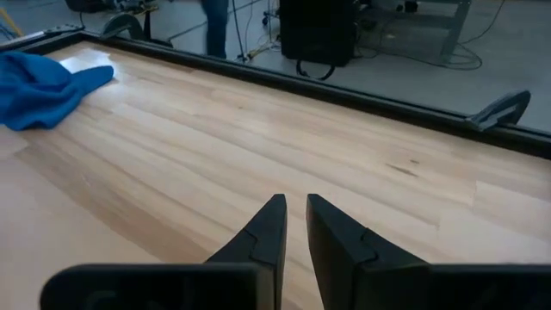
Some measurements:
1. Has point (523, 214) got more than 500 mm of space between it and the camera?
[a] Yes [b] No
[b] No
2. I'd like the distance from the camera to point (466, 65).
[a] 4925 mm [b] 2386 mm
[b] 2386 mm
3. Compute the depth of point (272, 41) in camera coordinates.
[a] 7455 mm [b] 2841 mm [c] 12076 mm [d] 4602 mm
[b] 2841 mm
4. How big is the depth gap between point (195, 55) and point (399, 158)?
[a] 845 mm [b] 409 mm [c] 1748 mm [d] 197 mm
[d] 197 mm
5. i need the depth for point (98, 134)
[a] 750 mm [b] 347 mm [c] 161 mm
[b] 347 mm
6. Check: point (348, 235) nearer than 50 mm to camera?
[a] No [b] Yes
[a] No
